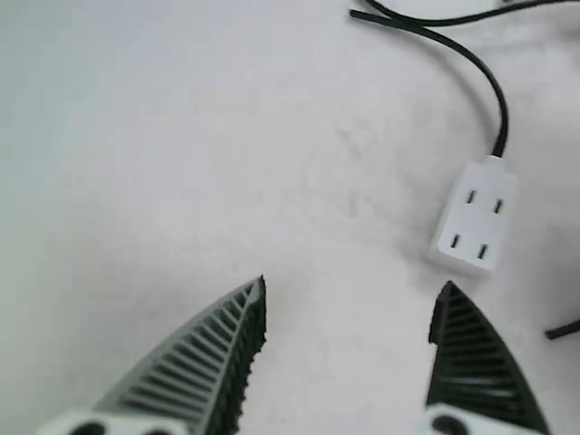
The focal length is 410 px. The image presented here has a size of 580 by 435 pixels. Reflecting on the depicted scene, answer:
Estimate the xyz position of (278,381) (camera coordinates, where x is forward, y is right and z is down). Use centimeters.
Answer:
(20.9, -0.6, 8.3)

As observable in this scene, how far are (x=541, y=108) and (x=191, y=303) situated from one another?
0.211 meters

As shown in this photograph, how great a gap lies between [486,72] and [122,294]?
9.24 inches

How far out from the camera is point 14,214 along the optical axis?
0.897 feet

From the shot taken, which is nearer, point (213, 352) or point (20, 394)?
point (213, 352)

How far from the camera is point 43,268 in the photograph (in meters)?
0.259

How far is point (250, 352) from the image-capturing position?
0.106m

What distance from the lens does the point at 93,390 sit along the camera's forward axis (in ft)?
0.762

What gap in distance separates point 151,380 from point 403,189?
16.4cm

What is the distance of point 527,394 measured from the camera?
0.082 m

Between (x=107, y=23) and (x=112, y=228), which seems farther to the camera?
(x=107, y=23)

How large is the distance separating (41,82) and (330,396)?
11.49 inches

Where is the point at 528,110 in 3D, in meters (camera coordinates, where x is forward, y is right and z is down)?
(0.208, 0.121, -0.055)

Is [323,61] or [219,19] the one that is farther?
[219,19]

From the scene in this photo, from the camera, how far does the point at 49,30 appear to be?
1.021ft

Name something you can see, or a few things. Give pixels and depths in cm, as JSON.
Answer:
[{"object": "white rectangular plastic outlet socket", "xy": [473, 217], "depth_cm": 20.3}]

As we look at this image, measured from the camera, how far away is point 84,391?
0.766ft

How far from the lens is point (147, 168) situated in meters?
0.258
